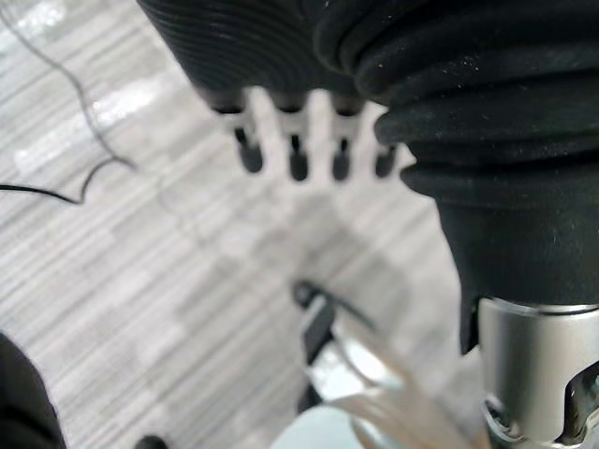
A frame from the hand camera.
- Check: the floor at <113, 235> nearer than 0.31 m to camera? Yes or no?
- no
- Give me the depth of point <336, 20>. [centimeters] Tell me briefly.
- The z-distance from the camera to point <336, 20> is 6.0 cm.
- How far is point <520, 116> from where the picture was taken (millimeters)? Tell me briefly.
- The camera is separated from point <520, 116> by 54 mm.
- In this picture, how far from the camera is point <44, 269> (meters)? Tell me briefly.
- Point <44, 269> lies at roughly 0.554 m from the camera.
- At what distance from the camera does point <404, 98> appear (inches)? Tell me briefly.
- In this image, the depth of point <404, 98> is roughly 2.5 in.
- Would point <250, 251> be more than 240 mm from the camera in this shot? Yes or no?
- yes
